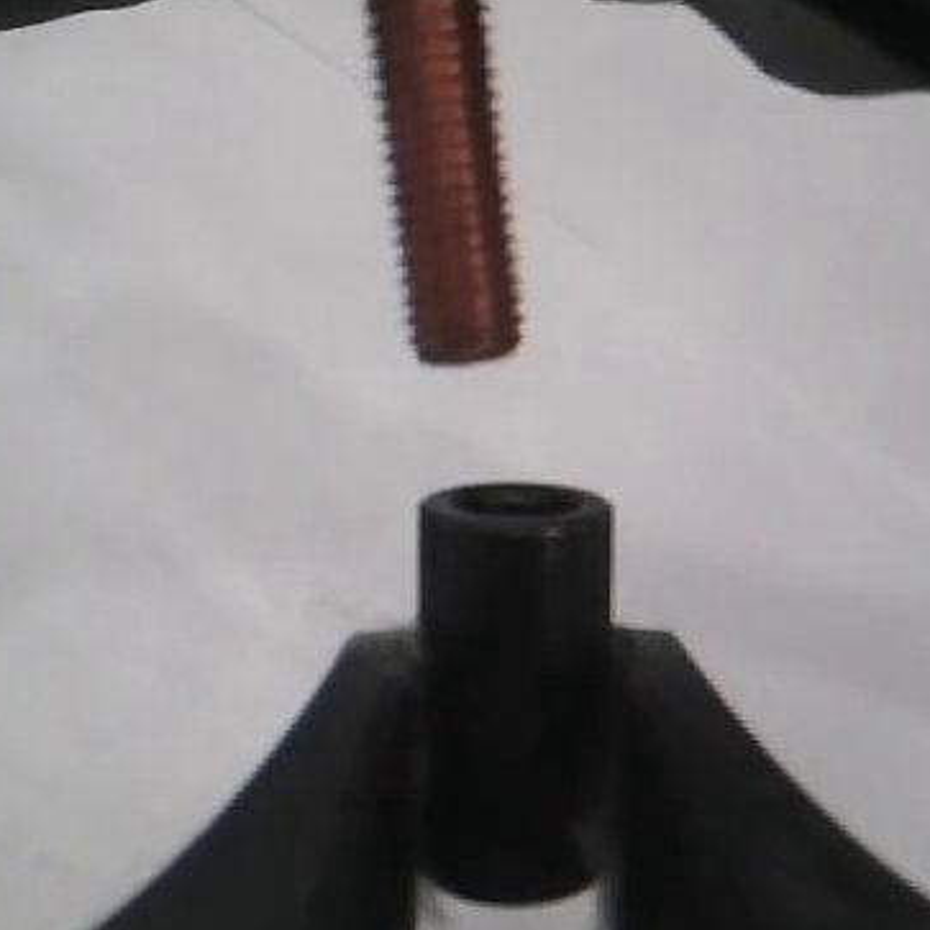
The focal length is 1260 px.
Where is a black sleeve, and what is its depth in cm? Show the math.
Position in the image: (513, 669)
Opposite edges: (514, 482), (519, 905)
Span in pixels = sqrt((519 - 514)^2 + (905 - 482)^2) = 423 px
Actual span ≈ 3.7 cm
Distance = focal length * actual span / span in pixels = 1260 * 3.7 / 423 = 11.0 cm
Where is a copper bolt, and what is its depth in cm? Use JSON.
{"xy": [441, 144], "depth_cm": 10.0}
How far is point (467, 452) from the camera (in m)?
0.528
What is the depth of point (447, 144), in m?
0.101
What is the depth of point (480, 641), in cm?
10.6
